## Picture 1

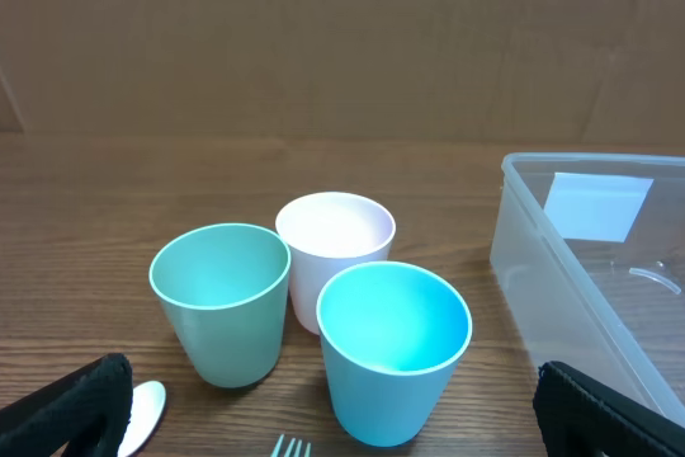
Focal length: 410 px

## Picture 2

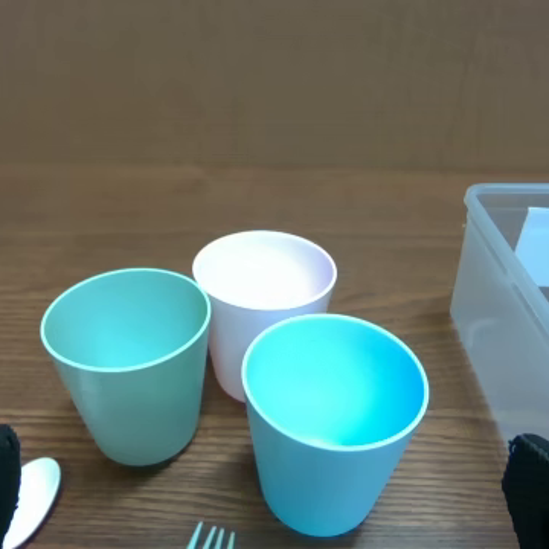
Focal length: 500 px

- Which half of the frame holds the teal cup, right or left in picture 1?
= left
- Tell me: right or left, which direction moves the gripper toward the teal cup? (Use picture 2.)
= left
